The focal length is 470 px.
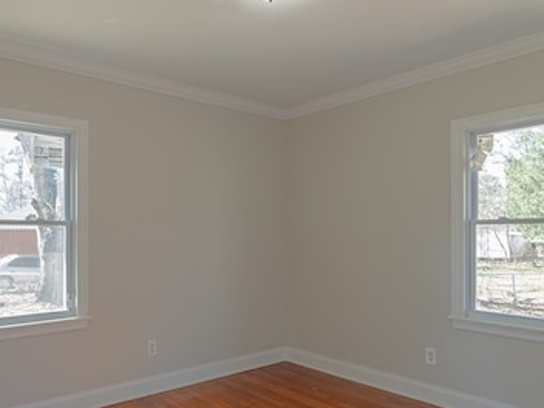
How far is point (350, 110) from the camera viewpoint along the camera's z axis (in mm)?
4530

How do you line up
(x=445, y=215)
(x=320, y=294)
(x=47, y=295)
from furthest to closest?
(x=320, y=294) → (x=445, y=215) → (x=47, y=295)

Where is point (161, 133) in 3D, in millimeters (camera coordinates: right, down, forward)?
(-967, -602, 3987)

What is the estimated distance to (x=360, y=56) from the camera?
364 centimetres

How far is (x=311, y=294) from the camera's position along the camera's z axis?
188 inches

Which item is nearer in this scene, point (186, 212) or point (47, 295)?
point (47, 295)

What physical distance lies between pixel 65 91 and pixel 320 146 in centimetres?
246

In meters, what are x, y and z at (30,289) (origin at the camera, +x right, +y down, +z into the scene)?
(-1.76, 0.62, 3.15)

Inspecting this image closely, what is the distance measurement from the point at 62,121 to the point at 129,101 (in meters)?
0.62

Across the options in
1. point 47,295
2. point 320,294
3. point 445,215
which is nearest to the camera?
point 47,295

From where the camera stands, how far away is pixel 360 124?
175 inches

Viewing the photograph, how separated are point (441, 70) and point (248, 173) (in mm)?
1893

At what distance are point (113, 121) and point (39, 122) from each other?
0.60m

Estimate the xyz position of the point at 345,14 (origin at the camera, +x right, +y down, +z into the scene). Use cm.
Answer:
(42, -112, 295)

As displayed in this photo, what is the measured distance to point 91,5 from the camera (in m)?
2.65

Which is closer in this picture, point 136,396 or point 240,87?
point 136,396

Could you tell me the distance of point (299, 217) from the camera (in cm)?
493

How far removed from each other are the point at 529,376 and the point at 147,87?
3570 millimetres

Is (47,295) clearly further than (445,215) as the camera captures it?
No

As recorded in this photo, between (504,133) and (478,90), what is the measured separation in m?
0.37

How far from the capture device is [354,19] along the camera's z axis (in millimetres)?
3022

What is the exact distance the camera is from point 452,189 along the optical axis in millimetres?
3821

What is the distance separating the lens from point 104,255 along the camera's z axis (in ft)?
11.6
